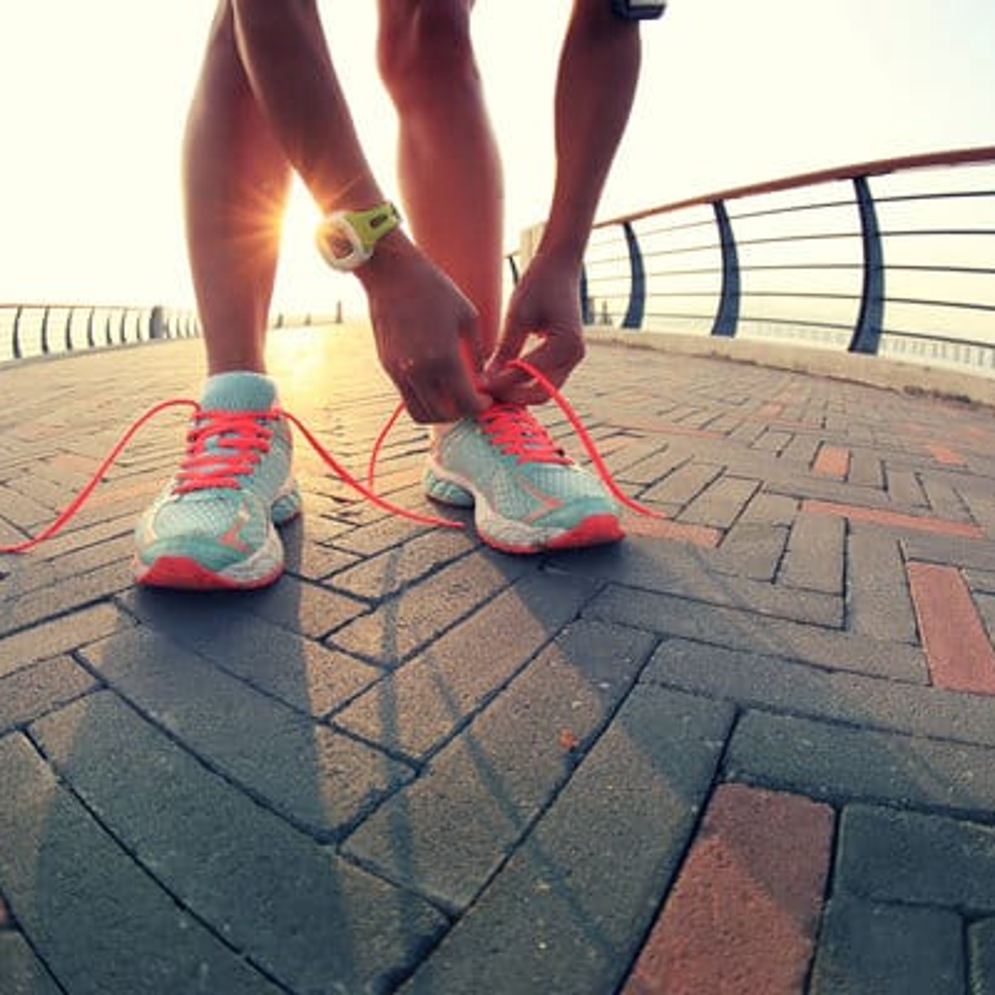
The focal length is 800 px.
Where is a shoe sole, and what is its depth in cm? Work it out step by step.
Location: (518, 531)
Edges: (426, 493), (618, 541)
Size in the image = sqrt((618 - 426)**2 + (541 - 493)**2) = 198 px
Real size ~ 17.7 cm
Depth = focal length * real size / size in the image = 800 * 17.7 / 198 = 71.5 cm
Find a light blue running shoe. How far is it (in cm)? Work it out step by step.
Location: (222, 493)
Edges: (190, 588), (264, 376)
Size in the image = sqrt((264 - 190)**2 + (588 - 376)**2) = 225 px
Real size ~ 18.8 cm
Depth = focal length * real size / size in the image = 800 * 18.8 / 225 = 66.8 cm
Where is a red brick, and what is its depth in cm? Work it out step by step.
Location: (894, 518)
Edges: (802, 506), (981, 533)
Size in the image = sqrt((981 - 802)**2 + (533 - 506)**2) = 181 px
Real size ~ 19.6 cm
Depth = focal length * real size / size in the image = 800 * 19.6 / 181 = 86.6 cm
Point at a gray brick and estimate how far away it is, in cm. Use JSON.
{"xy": [924, 772], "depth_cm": 45.6}
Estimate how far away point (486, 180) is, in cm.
84.3
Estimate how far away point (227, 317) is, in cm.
74.5
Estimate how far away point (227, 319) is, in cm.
74.6
